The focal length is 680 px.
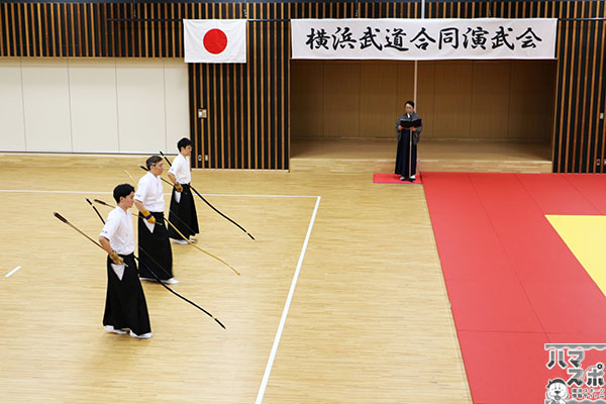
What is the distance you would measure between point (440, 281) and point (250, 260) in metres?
2.50

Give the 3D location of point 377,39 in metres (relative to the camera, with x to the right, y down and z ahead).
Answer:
(1.49, -3.26, 13.61)

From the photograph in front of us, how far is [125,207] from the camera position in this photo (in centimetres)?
648

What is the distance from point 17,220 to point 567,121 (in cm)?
1075

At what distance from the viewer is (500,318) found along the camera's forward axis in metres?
7.04

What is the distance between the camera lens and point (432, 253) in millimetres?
9312

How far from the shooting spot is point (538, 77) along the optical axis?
16969 millimetres

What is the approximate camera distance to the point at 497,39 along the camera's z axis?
1339 centimetres

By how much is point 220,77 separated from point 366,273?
742 centimetres

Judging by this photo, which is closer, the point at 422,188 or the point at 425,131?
the point at 422,188

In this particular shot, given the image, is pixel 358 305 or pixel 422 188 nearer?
pixel 358 305

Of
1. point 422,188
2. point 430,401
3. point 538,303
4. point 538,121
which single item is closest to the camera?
point 430,401

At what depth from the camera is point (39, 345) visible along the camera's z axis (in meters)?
6.56

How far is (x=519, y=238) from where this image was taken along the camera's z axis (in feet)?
31.9

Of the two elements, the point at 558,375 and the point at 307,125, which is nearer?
the point at 558,375

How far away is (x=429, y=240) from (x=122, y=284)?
4.85 m

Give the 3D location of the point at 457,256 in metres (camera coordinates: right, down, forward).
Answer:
(2.06, 0.72, 9.06)

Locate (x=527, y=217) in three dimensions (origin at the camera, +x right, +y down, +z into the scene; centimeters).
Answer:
(359, 25, 1080)

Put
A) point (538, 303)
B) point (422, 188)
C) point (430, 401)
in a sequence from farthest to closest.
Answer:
point (422, 188) → point (538, 303) → point (430, 401)

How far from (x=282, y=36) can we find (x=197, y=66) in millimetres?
1935

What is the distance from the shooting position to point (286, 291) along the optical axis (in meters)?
7.96

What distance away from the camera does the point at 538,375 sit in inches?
230

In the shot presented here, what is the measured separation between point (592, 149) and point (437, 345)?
924cm
